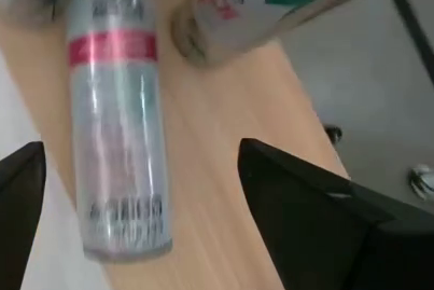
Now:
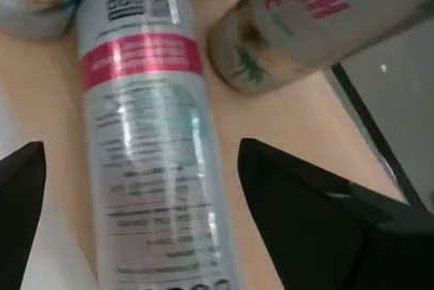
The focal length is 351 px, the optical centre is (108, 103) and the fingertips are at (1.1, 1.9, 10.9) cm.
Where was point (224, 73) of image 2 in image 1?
[183, 50]
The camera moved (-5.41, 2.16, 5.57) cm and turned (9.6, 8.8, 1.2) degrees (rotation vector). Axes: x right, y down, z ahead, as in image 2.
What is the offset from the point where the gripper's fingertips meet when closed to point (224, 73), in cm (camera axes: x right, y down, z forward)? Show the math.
Same point in image 1: (183, 50)
Lens distortion: small
Corrected for the turn = (183, 50) rotated by (-9.6, -8.8, -1.2) degrees = (127, 109)
Shift in x = 127 - 224 = -97 px
Pixels from centre = 127 - 108 = 19 px
Depth = (focal length * move right - pixels from centre * move ahead) / shift = (351 * (-5.41) - 19 * 5.57) / (-97) = (-1898.91 - 105.83) / (-97) = -2004.74 / (-97) = 20.7 cm
Right of the camera = (x - centre x) * depth / focal length = (224 - 108) * 20.7 / 351 = 6.8 cm
Down from the camera = (y - centre y) * depth / focal length = (73 - 103) * 20.7 / 351 = -1.8 cm
From the fingertips = (right, down, depth) - fingertips = (6.8, -1.8, 20.7) - (1.1, 1.9, 10.9) = (5.7, -3.7, 9.8) cm
Between the fingers? no
